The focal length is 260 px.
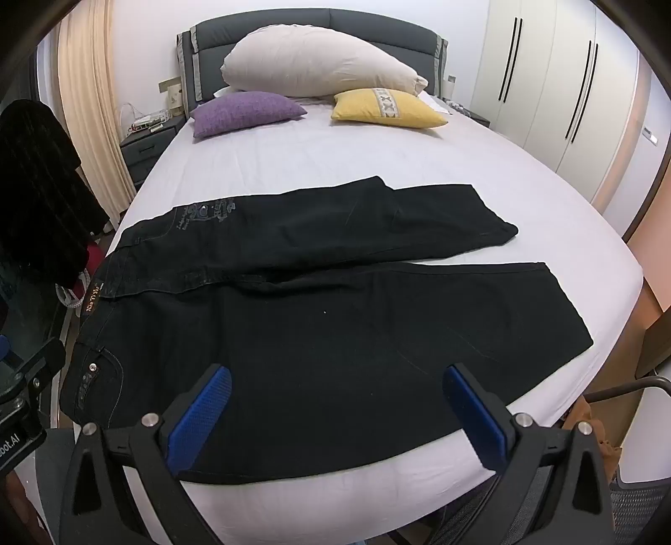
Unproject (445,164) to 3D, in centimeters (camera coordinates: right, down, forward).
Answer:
(31.4, -36.8, 66.1)

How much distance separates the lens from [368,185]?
435mm

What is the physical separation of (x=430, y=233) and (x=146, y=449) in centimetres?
40.5

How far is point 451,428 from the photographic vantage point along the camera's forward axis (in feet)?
0.691

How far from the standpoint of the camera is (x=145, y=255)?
303 millimetres

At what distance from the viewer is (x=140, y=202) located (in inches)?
19.73

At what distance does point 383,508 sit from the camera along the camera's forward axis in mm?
166

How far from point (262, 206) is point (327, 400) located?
0.980 feet

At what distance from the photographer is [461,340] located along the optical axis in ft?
0.885

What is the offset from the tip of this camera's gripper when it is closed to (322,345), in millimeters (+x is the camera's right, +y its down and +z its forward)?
(-17, 18, 124)

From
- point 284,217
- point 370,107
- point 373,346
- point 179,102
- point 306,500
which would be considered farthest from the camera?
point 179,102

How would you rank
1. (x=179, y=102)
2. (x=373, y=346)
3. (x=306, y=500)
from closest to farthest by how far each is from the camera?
1. (x=306, y=500)
2. (x=373, y=346)
3. (x=179, y=102)

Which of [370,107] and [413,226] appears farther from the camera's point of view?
[370,107]

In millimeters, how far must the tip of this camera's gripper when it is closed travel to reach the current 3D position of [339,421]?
112

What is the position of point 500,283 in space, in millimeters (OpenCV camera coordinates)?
(238, -10, 333)

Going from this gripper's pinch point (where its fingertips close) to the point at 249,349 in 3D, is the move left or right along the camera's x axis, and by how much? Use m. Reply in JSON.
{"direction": "left", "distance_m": 0.088}

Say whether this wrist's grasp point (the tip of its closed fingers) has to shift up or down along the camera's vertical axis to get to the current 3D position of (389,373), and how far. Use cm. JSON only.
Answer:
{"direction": "down", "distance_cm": 4.4}

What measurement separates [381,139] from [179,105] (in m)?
2.061

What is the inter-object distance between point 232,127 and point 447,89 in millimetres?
2288

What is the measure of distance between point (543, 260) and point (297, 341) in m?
0.493

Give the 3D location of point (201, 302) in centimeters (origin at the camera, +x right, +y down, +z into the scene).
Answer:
(-15.7, 1.4, 27.2)

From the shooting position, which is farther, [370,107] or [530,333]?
[370,107]

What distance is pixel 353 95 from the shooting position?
2.935ft

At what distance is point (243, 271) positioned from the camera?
0.981 feet

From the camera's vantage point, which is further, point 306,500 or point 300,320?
point 300,320

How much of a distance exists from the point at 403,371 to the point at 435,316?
81 mm

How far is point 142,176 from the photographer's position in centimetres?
160.0
